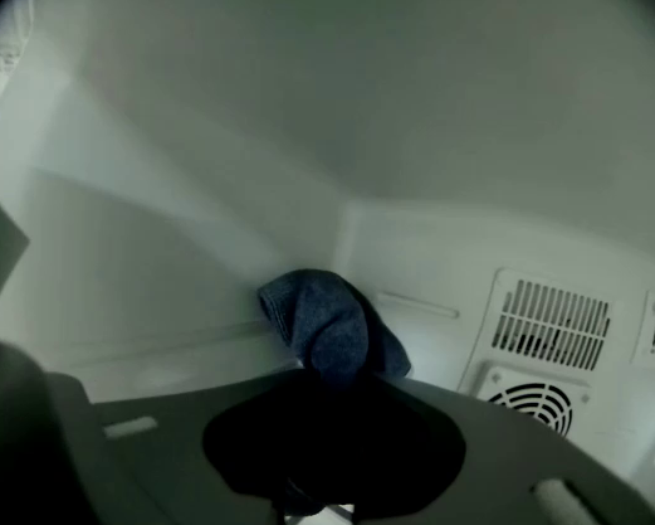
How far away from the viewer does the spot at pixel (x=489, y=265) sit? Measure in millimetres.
95 millimetres

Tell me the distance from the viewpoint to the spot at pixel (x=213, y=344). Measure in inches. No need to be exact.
3 inches

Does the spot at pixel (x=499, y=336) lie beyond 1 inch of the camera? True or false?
True

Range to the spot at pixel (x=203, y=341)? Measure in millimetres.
80 millimetres

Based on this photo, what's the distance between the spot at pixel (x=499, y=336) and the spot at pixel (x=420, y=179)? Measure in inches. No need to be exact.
4 inches

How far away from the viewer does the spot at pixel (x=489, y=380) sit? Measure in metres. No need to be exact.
0.08 metres

